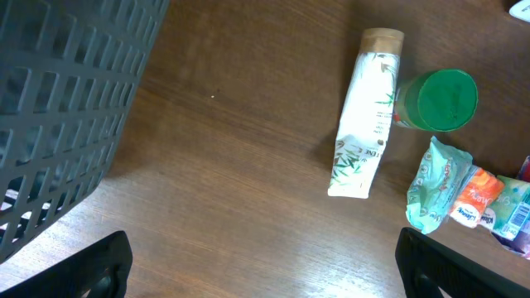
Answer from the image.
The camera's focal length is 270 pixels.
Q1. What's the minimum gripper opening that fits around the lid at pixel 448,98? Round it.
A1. 6 centimeters

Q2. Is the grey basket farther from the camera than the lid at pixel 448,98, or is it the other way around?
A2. the lid

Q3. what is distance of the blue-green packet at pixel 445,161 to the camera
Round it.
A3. 34 centimeters

